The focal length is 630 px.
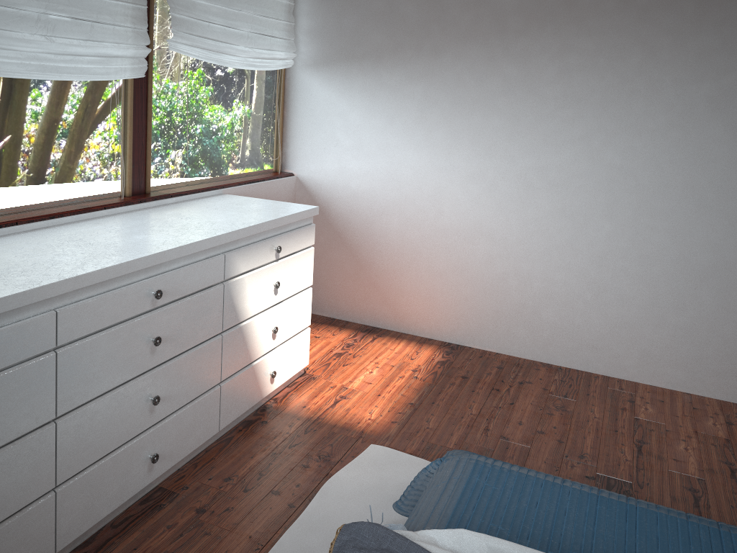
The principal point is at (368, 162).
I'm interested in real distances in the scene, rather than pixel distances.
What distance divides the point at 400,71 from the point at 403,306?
1445 mm

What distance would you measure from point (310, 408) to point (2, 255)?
1.53 m

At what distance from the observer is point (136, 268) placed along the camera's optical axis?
2039 millimetres

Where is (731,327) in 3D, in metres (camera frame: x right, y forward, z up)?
(1.84, 3.18, -0.83)

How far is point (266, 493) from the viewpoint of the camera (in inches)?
89.4

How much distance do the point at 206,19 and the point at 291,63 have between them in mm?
878

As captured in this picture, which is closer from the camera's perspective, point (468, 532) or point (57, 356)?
point (468, 532)

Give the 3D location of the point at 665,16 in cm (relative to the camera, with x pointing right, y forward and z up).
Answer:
(151, 320, 75)

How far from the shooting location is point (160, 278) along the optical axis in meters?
2.15

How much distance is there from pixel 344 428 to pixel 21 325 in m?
1.54

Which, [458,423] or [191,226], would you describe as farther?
[458,423]

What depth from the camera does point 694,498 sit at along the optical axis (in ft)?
7.81

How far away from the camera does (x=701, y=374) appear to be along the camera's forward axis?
3.25 meters

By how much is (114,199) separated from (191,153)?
593 mm

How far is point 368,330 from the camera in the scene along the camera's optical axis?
12.9 feet

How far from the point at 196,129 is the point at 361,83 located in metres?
1.08

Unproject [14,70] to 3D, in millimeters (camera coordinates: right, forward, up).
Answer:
(-1279, 2271, 331)

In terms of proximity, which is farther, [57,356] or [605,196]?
[605,196]

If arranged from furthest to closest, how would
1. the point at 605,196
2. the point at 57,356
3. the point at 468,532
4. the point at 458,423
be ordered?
the point at 605,196
the point at 458,423
the point at 57,356
the point at 468,532

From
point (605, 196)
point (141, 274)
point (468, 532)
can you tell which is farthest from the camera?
point (605, 196)

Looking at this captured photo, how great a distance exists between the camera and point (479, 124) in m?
3.62

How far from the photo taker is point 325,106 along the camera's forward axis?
4018 mm

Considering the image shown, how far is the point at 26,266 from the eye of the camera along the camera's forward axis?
6.21 ft
